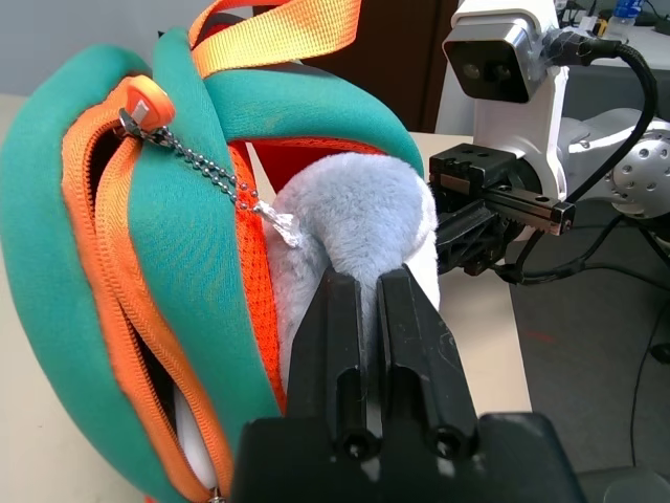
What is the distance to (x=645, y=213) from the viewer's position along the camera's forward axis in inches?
12.05

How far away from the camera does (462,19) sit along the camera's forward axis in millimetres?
231

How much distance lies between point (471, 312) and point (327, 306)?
0.324m

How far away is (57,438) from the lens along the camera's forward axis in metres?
0.276

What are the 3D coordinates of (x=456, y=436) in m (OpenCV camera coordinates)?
(0.019, 0.029, 0.065)

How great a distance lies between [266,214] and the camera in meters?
0.133

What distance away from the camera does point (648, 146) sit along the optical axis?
0.271 metres

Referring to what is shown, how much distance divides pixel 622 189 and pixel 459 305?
16.9cm

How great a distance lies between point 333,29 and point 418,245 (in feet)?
0.285

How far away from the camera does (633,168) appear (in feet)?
0.917

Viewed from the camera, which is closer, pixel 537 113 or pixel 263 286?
pixel 263 286

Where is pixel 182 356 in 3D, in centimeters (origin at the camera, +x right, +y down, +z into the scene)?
(-4.6, 3.1, 12.3)

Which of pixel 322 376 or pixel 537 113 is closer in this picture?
pixel 322 376

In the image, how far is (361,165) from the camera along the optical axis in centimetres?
13.5

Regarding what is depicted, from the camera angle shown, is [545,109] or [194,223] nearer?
[194,223]

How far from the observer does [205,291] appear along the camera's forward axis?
11.7 centimetres

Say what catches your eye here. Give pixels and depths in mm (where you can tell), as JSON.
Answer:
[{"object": "plush toy", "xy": [356, 220], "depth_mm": 124}, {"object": "bead chain", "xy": [200, 169]}]

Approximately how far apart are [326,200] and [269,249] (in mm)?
24
